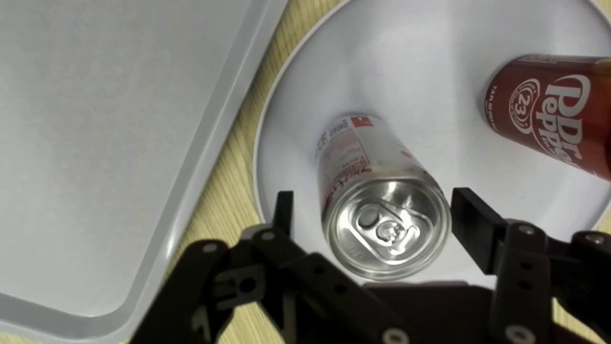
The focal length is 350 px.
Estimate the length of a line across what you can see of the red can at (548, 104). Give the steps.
Actual size ~ 5.8 cm
Endpoints: (546, 154), (550, 55)
Apparent size = sqrt((550 - 546)**2 + (154 - 55)**2) = 99 px
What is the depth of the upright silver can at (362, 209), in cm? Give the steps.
Actual size ~ 5.5 cm
Endpoints: (327, 241), (417, 161)
Apparent size = sqrt((417 - 327)**2 + (241 - 161)**2) = 120 px
Distance from the camera = focal length * actual size / apparent size = 350 * 5.5 / 120 = 16.0 cm
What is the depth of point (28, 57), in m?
0.213
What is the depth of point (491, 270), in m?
0.133
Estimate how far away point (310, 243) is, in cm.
26.9
